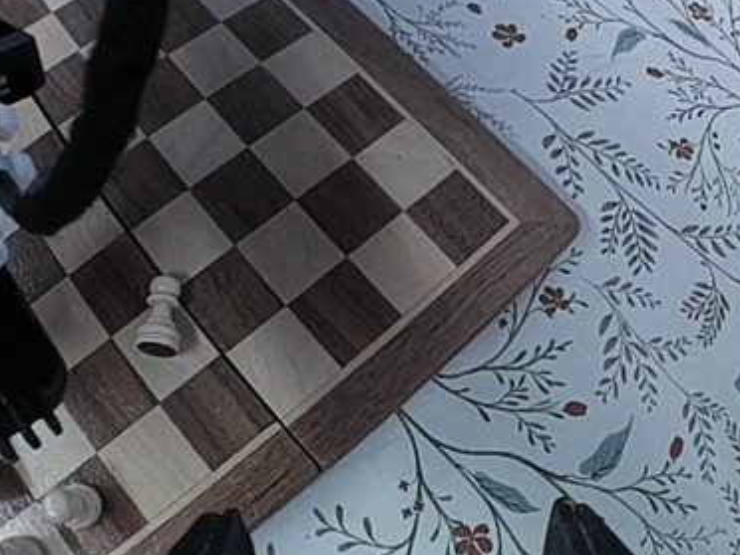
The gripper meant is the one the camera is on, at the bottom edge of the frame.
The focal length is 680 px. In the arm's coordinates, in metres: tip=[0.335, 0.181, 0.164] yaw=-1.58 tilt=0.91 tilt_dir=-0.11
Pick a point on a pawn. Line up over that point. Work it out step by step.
Pawn: pixel (158, 339)
Where the gripper would land: (344, 522)
Error right in the image: about -0.066 m
Error up in the image: about 0.060 m
Image right, in the arm's axes = (cos(yaw), sin(yaw)) = (cos(-1.58), sin(-1.58)) = (-0.009, -1.000)
Image up, in the arm's axes = (-sin(yaw), cos(yaw)) = (1.000, -0.009)
Move = error right * image right + error up * image up = -0.066 * (-0.009, -1.000) + 0.060 * (1.000, -0.009) = (0.061, 0.065) m
New position = tip + move = (0.335, 0.181) + (0.061, 0.065) = (0.396, 0.246) m
Length of the move = sqrt(0.061^2 + 0.065^2) = 0.089 m
Already lined up (within 0.02 m)? 0.089 >= 0.02, so no
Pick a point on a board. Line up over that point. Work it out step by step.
Board: pixel (345, 223)
Where the gripper would land: (344, 522)
Error right in the image: about -0.001 m
Error up in the image: about 0.112 m
Image right, in the arm's axes = (cos(yaw), sin(yaw)) = (cos(-1.58), sin(-1.58)) = (-0.009, -1.000)
Image up, in the arm's axes = (-sin(yaw), cos(yaw)) = (1.000, -0.009)
Move = error right * image right + error up * image up = -0.001 * (-0.009, -1.000) + 0.112 * (1.000, -0.009) = (0.112, 0.000) m
New position = tip + move = (0.335, 0.181) + (0.112, 0.000) = (0.447, 0.181) m
Length of the move = sqrt(0.112^2 + 0.000^2) = 0.112 m
Already lined up (within 0.02 m)? 0.112 >= 0.02, so no
